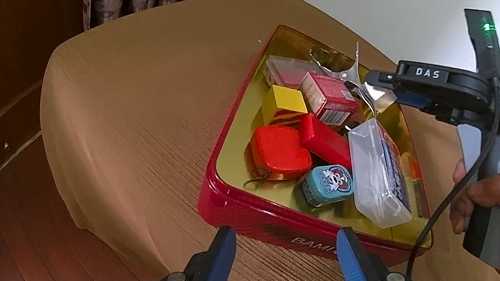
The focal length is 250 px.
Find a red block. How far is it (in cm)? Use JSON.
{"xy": [317, 137], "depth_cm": 20.7}
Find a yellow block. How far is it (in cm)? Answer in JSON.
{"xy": [284, 105], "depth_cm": 21.2}
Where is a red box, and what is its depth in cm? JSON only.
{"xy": [226, 202], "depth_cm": 13.3}
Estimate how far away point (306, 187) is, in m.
0.202
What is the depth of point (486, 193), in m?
0.129
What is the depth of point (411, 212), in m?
0.203
